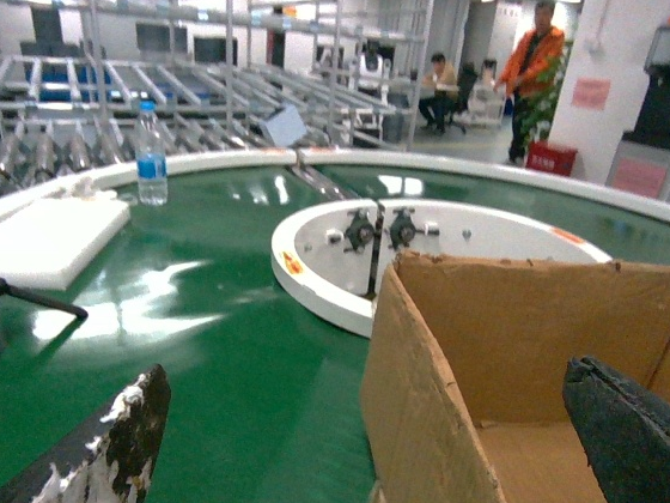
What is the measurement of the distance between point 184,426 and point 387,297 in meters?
0.256

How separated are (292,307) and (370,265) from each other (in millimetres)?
432

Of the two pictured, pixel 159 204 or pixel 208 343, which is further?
pixel 159 204

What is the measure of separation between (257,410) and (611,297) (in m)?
0.372

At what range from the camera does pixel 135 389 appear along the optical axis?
8.4 centimetres

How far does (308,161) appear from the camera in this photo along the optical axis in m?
1.504

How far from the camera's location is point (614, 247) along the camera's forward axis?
3.507 ft

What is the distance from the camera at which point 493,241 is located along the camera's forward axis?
1.098 m

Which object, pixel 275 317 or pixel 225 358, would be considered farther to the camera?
pixel 275 317

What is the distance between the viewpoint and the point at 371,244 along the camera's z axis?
1.100 metres

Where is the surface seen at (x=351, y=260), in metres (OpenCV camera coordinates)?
(0.036, 0.021, 1.083)

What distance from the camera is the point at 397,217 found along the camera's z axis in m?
1.103

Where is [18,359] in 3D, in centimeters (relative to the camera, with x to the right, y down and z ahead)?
(-37.0, 12.7, 55.3)

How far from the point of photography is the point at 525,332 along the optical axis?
18.12 inches

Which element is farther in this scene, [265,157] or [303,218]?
[265,157]

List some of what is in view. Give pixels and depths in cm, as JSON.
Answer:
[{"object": "belt", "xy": [224, 329], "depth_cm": 64.9}]

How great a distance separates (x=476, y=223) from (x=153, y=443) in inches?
42.84

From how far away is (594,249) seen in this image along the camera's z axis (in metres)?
0.932
